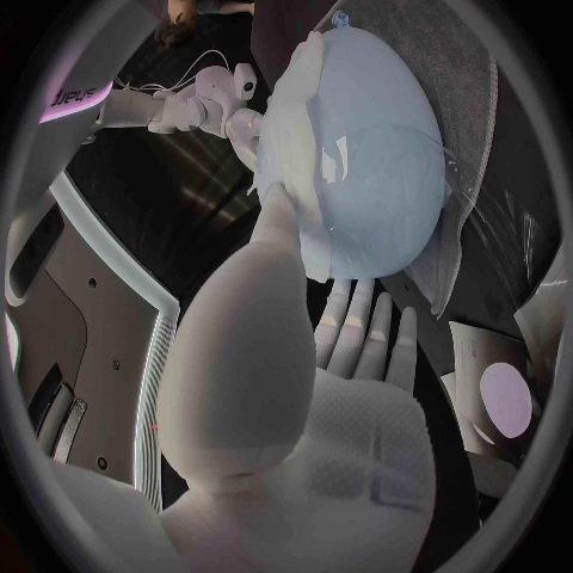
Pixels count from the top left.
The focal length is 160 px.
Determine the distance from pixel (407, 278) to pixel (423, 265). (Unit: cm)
~6.4cm
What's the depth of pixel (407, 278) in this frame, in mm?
~240mm
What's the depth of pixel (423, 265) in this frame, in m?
~0.180m
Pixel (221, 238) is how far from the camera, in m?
~1.217m
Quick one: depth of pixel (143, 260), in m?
~1.209m
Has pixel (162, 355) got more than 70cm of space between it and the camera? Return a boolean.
true
